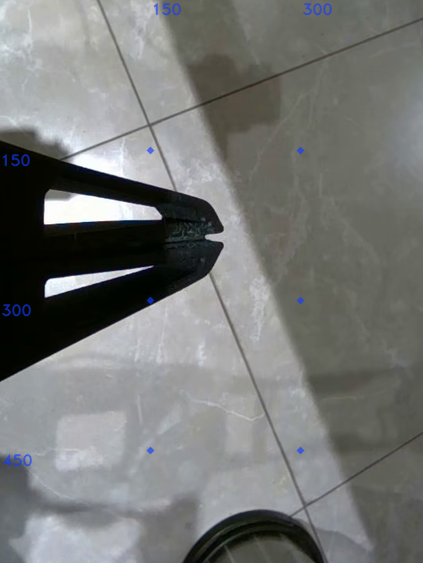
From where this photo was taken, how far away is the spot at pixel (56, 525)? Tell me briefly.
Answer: 72 cm or so.
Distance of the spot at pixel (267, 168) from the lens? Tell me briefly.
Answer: Depth: 74 cm.
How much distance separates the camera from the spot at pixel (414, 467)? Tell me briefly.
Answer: Roughly 91 cm.
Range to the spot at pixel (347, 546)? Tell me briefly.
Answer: It's 88 cm away.
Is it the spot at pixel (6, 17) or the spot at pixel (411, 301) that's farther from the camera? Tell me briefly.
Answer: I'd go with the spot at pixel (411, 301).
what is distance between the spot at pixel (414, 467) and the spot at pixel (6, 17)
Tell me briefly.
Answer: About 90 cm, straight-line.
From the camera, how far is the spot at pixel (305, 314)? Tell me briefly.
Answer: That's 80 cm.
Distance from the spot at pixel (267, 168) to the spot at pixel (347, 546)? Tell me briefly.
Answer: Somewhere around 59 cm.
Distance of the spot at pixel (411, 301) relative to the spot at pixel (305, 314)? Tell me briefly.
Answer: It comes to 19 cm.
